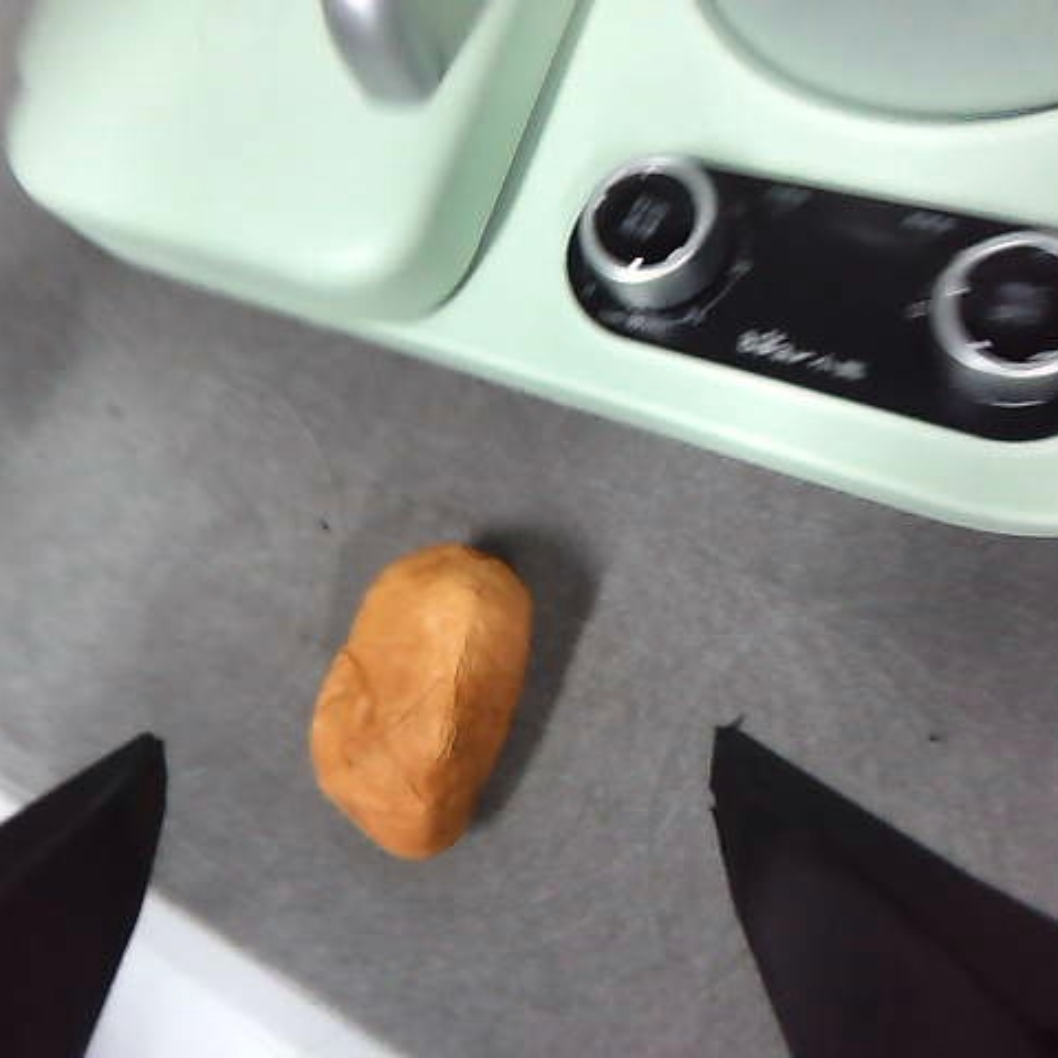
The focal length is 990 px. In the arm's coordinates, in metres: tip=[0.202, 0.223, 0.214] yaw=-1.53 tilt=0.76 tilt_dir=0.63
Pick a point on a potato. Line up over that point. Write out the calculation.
Potato: pixel (415, 704)
Going straight down, the gripper lands at: (739, 769)
Error right in the picture ≈ -0.075 m
Error up in the picture ≈ 0.016 m
Picture right, in the arm's axes = (cos(yaw), sin(yaw)) = (cos(-1.53), sin(-1.53)) = (0.041, -0.999)
Picture up, in the arm's axes = (-sin(yaw), cos(yaw)) = (0.999, 0.041)
Move = error right * picture right + error up * picture up = -0.075 * (0.041, -0.999) + 0.016 * (0.999, 0.041) = (0.013, 0.076) m
New position = tip + move = (0.202, 0.223) + (0.013, 0.076) = (0.215, 0.299) m
Length of the move = sqrt(0.013^2 + 0.076^2) = 0.077 m
Lined up before the move (within 0.02 m)? 0.077 >= 0.02, so no
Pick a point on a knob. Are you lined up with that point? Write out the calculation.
Knob: pixel (651, 232)
Going straight down, the gripper lands at: (739, 769)
Error right in the picture ≈ 0.002 m
Error up in the picture ≈ 0.127 m
Picture right, in the arm's axes = (cos(yaw), sin(yaw)) = (cos(-1.53), sin(-1.53)) = (0.041, -0.999)
Picture up, in the arm's axes = (-sin(yaw), cos(yaw)) = (0.999, 0.041)
Move = error right * picture right + error up * picture up = 0.002 * (0.041, -0.999) + 0.127 * (0.999, 0.041) = (0.127, 0.003) m
New position = tip + move = (0.202, 0.223) + (0.127, 0.003) = (0.329, 0.226) m
Length of the move = sqrt(0.127^2 + 0.003^2) = 0.127 m
Lined up (within 0.02 m)? 0.127 >= 0.02, so no
